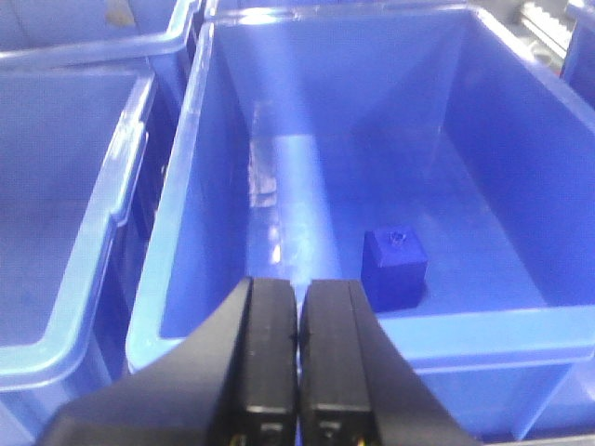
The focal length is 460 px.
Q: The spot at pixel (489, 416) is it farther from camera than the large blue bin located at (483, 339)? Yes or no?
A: yes
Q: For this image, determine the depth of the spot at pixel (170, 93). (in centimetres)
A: 51 cm
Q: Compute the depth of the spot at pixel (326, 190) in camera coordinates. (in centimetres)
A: 58 cm
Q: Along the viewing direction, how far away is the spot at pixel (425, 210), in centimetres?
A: 54 cm
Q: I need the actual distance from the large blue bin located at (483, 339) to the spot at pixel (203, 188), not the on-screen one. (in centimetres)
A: 24 cm
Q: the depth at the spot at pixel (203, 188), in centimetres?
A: 39 cm
